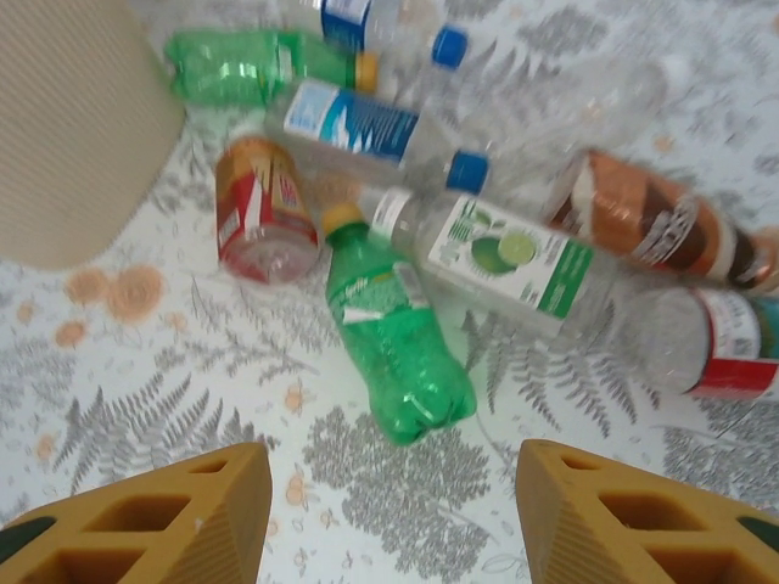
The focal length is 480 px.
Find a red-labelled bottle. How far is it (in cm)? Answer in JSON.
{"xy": [262, 208], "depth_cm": 29.8}
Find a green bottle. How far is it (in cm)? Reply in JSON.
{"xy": [396, 341], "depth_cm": 27.9}
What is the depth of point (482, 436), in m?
0.31
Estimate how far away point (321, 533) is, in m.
0.30
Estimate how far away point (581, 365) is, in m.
0.32
